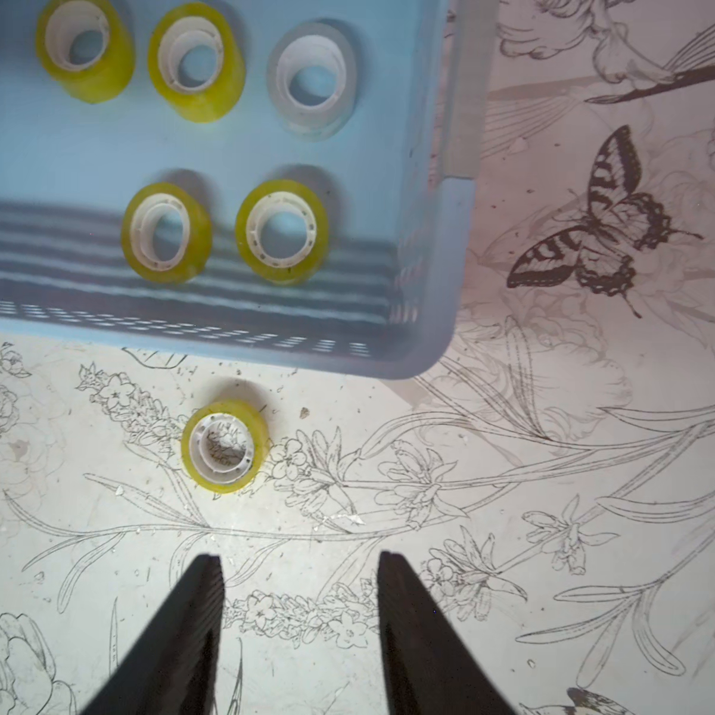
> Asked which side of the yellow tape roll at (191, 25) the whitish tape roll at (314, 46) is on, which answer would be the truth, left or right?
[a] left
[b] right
b
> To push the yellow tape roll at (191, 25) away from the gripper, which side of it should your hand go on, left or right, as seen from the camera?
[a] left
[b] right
b
